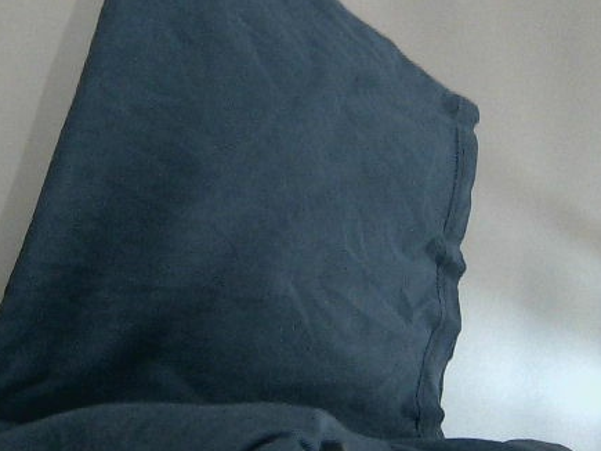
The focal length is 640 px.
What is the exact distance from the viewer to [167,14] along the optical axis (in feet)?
1.119

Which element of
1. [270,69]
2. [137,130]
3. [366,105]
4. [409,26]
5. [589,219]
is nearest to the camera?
[137,130]

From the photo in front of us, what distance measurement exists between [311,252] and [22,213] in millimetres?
186

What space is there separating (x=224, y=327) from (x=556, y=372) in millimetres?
421

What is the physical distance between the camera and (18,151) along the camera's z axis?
0.912 ft

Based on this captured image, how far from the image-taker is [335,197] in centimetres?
42.9

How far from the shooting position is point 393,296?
471 millimetres

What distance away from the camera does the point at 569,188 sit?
0.716 metres

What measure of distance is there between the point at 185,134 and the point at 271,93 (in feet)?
0.220

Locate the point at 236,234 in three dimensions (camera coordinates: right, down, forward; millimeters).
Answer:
(-37, 5, 370)

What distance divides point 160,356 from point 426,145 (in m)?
0.275

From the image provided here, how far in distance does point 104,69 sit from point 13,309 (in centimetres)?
13.3

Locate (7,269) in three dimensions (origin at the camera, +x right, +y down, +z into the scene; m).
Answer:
(-0.126, 0.019, 0.269)

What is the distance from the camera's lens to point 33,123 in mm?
284

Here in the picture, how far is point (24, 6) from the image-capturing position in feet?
0.941

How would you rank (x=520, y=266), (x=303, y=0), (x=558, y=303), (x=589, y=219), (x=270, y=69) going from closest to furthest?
(x=270, y=69)
(x=303, y=0)
(x=520, y=266)
(x=558, y=303)
(x=589, y=219)

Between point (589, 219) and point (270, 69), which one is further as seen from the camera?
point (589, 219)

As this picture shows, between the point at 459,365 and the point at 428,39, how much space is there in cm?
26.7

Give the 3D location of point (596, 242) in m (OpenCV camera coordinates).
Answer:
(0.334, 0.020, 0.751)

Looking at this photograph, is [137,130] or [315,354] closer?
[137,130]

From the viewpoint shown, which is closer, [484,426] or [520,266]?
[484,426]

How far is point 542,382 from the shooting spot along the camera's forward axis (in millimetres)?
620

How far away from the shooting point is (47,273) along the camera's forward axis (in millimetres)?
286
